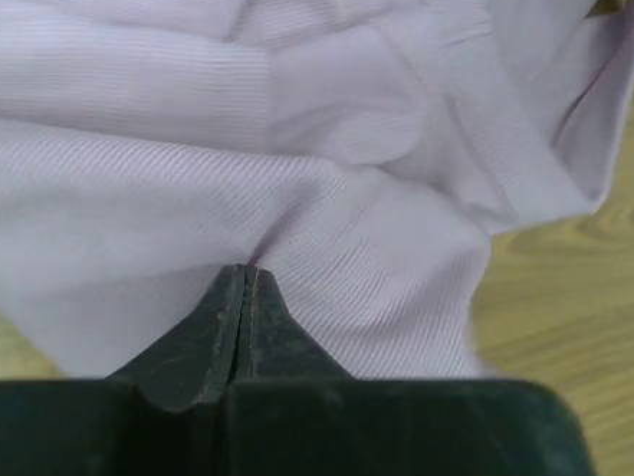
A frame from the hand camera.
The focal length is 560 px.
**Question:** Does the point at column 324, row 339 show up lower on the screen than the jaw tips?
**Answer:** yes

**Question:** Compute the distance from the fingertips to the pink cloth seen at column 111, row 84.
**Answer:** 7.4 centimetres

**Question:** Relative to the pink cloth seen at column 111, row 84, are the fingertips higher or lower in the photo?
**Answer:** lower

